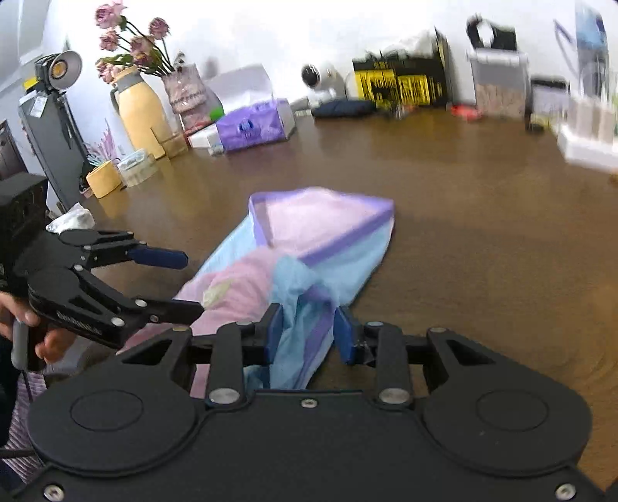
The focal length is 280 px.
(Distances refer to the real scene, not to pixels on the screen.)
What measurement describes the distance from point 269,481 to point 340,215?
0.823 ft

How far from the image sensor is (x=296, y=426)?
0.05 metres

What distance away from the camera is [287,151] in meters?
0.48

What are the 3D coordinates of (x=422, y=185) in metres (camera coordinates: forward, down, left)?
(0.297, -0.064, -0.122)

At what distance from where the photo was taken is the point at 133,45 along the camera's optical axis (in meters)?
0.60

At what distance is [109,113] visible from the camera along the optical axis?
65.24 inches

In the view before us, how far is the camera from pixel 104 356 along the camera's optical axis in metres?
0.21

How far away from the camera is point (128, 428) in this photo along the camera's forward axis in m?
0.04

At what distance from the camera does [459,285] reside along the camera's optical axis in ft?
0.61

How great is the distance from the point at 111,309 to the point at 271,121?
1.464 feet

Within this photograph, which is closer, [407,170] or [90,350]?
[90,350]

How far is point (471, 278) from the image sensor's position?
18.8 centimetres

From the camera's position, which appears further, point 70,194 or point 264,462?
point 70,194

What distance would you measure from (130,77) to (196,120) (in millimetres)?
280

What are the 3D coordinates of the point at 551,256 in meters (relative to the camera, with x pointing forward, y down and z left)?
(0.174, 0.010, -0.194)

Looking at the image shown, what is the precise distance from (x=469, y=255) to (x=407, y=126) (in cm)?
32.1

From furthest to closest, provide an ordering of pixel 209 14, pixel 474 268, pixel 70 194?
1. pixel 70 194
2. pixel 209 14
3. pixel 474 268

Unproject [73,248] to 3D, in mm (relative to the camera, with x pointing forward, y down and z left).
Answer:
(184, 3, 197)

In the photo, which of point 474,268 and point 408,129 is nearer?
point 474,268

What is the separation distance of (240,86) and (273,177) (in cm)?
24.9

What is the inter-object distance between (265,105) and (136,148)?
1.712 feet

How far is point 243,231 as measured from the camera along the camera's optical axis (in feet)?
0.93

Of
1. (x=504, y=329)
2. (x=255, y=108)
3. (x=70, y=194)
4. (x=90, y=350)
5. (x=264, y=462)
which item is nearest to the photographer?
(x=264, y=462)
